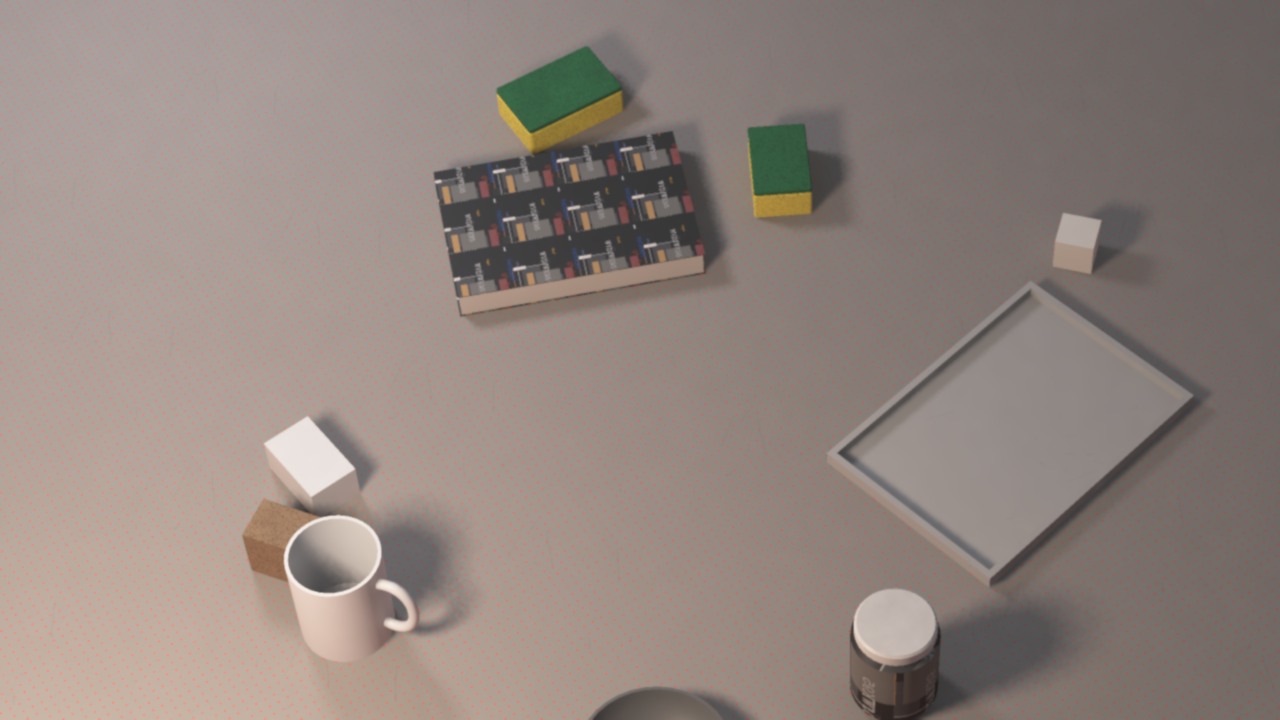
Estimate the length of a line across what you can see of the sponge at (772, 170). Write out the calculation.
Actual span ≈ 6.0 cm
Edge pixels: (750, 173), (809, 167)
Span in pixels = √((809 − 750)² + (173 − 167)²) = 59 px
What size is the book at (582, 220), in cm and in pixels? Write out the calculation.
Actual span ≈ 24.7 cm
Edge pixels: (447, 244), (690, 201)
Span in pixels = √((690 − 447)² + (244 − 201)²) = 247 px
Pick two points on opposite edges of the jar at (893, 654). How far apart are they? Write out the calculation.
Actual span ≈ 7.7 cm
Edge pixels: (850, 654), (939, 654)
Span in pixels = 939 − 850 = 89 px
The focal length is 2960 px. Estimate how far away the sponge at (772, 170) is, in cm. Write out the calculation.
Depth = focal length × actual span ÷ span in pixels = 2960 × 6.0 ÷ 59 = 301.0 cm
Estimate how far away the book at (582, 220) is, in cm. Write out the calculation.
Depth = focal length × actual span ÷ span in pixels = 2960 × 24.7 ÷ 247 = 296.0 cm
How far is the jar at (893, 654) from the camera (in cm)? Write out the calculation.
Depth = focal length × actual span ÷ span in pixels = 2960 × 7.7 ÷ 89 = 256.1 cm
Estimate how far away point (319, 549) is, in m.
2.70
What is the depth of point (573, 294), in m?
2.95
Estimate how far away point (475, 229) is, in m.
2.98
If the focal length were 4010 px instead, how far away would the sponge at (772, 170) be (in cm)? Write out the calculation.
Depth = focal length × actual span ÷ span in pixels = 4010 × 6.0 ÷ 59 = 407.8 cm
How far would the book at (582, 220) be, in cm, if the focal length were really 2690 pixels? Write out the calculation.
Depth = focal length × actual span ÷ span in pixels = 2690 × 24.7 ÷ 247 = 269.0 cm
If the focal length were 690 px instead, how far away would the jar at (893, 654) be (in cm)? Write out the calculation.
Depth = focal length × actual span ÷ span in pixels = 690 × 7.7 ÷ 89 = 59.7 cm
